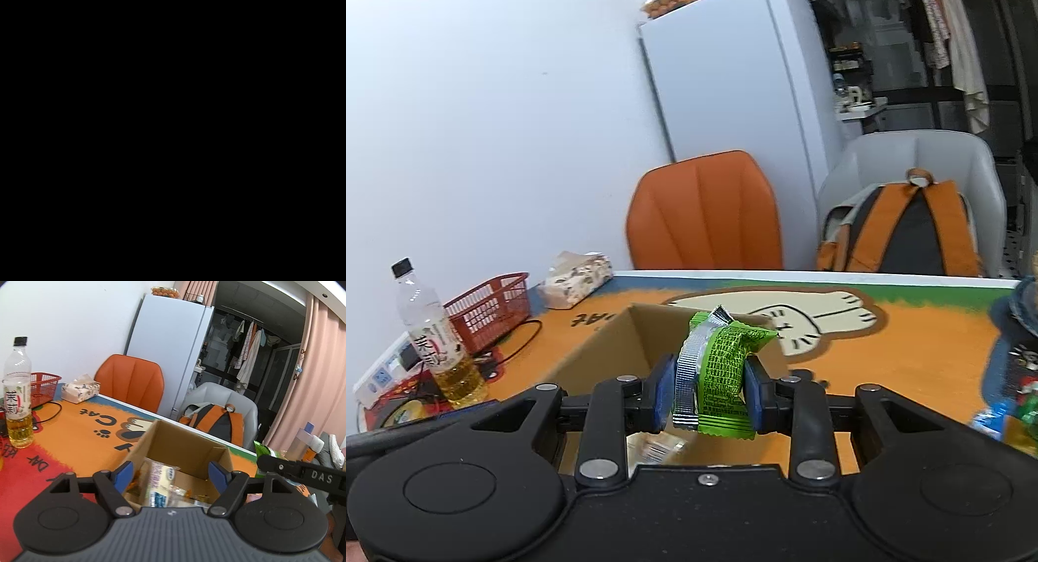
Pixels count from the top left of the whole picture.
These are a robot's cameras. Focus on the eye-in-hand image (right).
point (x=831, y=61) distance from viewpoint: 98 in
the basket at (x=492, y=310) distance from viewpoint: 24 in
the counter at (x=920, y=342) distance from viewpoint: 13 in
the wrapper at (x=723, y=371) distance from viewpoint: 5 in
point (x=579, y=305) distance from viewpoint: 27 in
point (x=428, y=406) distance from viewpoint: 17 in
